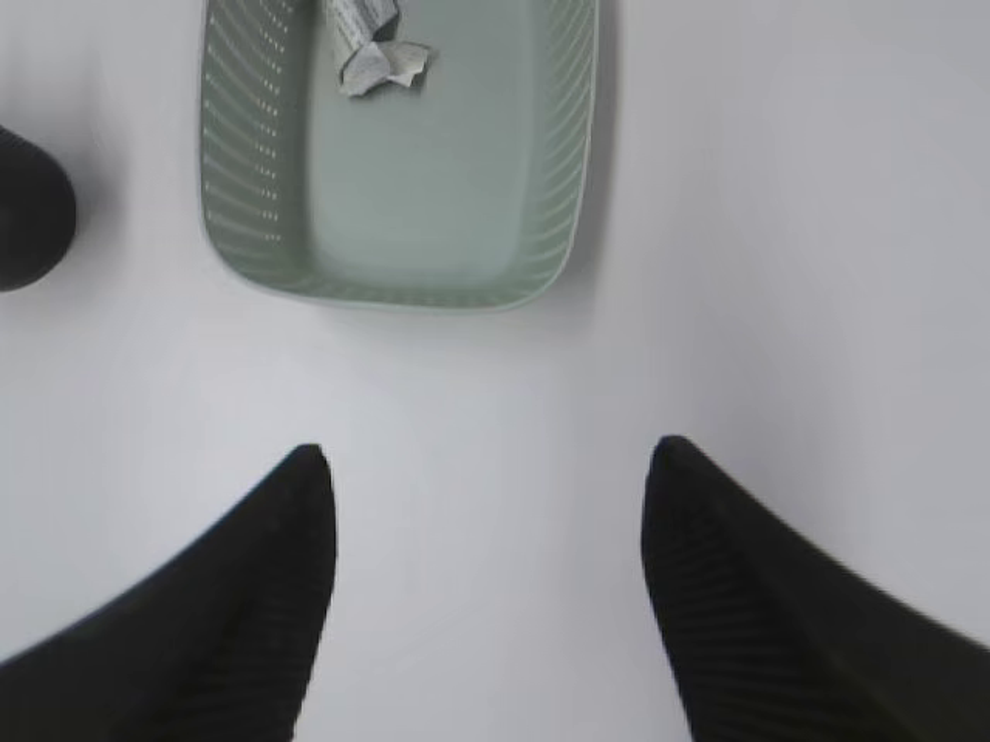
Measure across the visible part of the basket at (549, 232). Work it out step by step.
True size: about 15.7 cm
Edges: (200, 154), (588, 154)
Size in the image = 588 - 200 = 388 px
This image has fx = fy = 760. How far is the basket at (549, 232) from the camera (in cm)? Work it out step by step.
Depth = focal length * true size / size in the image = 760 * 15.7 / 388 = 30.8 cm
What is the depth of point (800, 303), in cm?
38.5
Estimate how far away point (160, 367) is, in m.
0.37
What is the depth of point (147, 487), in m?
0.37
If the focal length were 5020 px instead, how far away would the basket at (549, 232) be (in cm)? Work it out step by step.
Depth = focal length * true size / size in the image = 5020 * 15.7 / 388 = 203.1 cm
